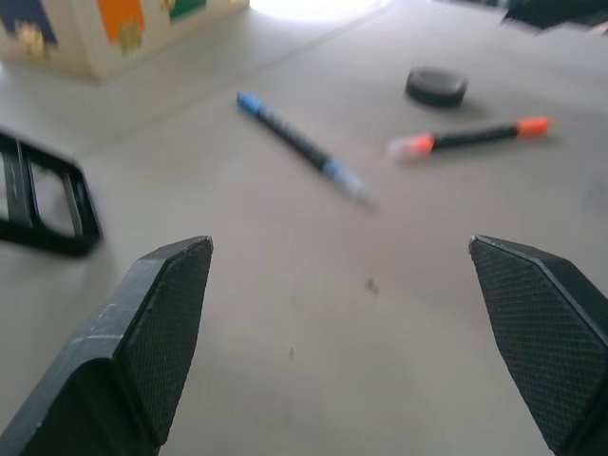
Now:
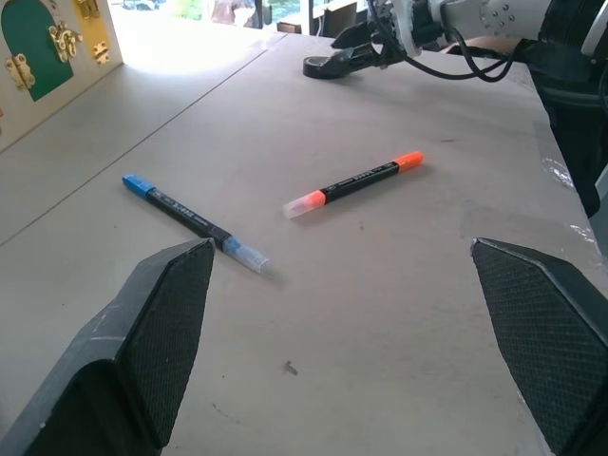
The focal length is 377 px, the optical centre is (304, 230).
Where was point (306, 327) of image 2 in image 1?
[395, 254]
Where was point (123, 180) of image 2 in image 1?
[238, 97]
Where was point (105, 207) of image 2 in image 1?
[219, 118]
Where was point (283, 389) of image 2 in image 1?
[364, 302]
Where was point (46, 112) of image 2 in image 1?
[178, 35]
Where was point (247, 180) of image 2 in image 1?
[355, 117]
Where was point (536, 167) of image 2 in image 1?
out of view
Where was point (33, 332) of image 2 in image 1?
[145, 204]
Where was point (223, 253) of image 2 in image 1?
[323, 173]
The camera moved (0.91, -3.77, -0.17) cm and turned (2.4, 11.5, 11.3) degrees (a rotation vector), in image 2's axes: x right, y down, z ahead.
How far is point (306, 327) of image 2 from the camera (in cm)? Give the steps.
In image 1: (395, 254)
Lens distortion: small
Without the rotation = (395, 254) rotated by (-2.4, -11.5, -11.3) degrees = (323, 258)
Disparity in y = 258 − 327 = -69 px
Pixels from centre = 258 − 230 = 28 px
Depth = (focal length × move down − pixels from centre × move ahead) ÷ disparity = (377 × (-3.77) − 28 × (-0.17)) ÷ (-69) = (-1421.29 − (-4.76)) ÷ (-69) = -1416.53 ÷ (-69) = 20.5 cm
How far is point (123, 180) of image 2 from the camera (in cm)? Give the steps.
In image 1: (238, 97)
Lens distortion: small
Without the rotation = (238, 97) rotated by (-2.4, -11.5, -11.3) degrees = (133, 130)
Disparity in y = 130 − 180 = -50 px
Pixels from centre = 130 − 230 = -100 px
Depth = (focal length × move down − pixels from centre × move ahead) ÷ disparity = (377 × (-3.77) − (-100) × (-0.17)) ÷ (-50) = (-1421.29 − 17) ÷ (-50) = -1438.29 ÷ (-50) = 28.8 cm
